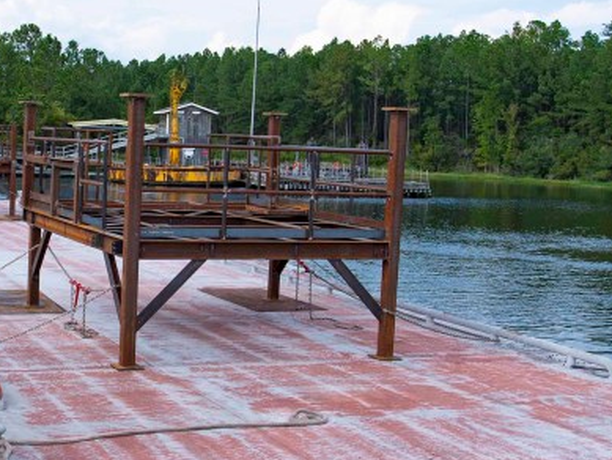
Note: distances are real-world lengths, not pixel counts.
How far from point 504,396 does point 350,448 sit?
7.78 ft

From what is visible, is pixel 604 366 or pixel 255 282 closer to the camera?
pixel 604 366

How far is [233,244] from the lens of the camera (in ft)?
34.2

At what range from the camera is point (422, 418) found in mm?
8763

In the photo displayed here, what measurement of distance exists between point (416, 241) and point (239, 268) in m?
23.6

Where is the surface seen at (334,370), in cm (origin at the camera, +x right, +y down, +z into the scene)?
(24, 129, 1031)

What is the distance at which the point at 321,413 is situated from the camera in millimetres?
8628

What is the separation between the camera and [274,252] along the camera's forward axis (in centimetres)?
1056

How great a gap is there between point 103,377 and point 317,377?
1907 millimetres

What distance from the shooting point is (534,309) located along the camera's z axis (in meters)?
24.5

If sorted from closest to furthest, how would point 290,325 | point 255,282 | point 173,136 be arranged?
1. point 290,325
2. point 255,282
3. point 173,136

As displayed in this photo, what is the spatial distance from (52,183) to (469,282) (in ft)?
62.1

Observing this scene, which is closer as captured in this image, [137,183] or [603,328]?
[137,183]

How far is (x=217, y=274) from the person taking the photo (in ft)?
53.9

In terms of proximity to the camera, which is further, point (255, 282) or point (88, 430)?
point (255, 282)

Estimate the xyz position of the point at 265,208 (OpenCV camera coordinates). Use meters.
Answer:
(-0.49, -0.25, 13.26)

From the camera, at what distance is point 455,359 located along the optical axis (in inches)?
443

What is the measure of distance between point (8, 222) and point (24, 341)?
501 inches

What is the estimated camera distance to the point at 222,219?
10.5 metres

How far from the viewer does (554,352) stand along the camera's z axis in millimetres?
11450

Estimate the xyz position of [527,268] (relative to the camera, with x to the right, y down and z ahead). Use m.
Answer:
(6.16, 1.10, 32.86)

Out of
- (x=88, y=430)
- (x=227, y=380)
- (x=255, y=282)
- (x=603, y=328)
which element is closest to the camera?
(x=88, y=430)

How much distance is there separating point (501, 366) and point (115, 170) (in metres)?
5.18
